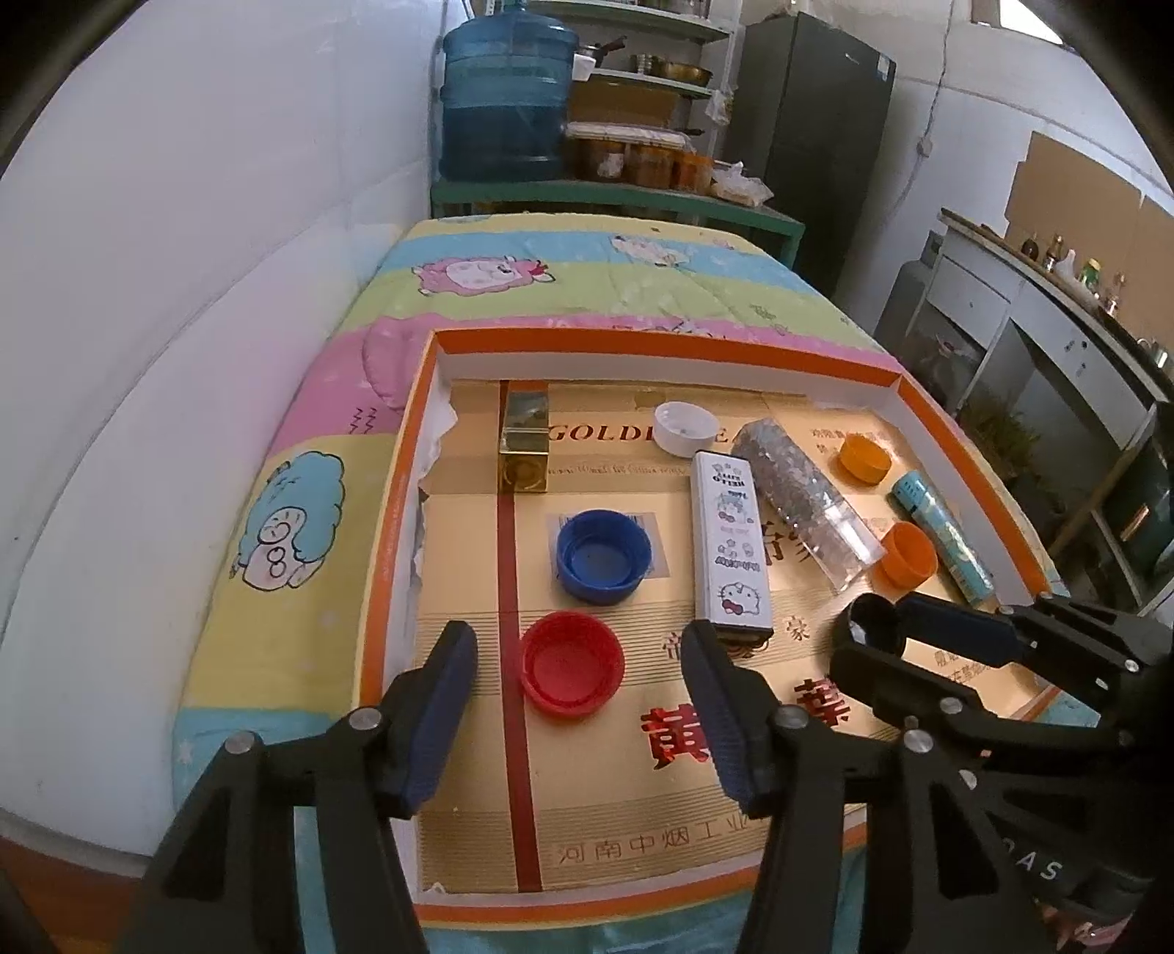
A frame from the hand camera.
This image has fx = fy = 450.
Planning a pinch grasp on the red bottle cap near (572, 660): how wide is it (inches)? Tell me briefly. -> Something like 1 inch.
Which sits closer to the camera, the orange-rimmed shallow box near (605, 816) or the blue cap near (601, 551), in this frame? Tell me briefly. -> Going with the orange-rimmed shallow box.
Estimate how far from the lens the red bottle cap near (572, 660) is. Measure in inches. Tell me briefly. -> 5 inches, roughly.
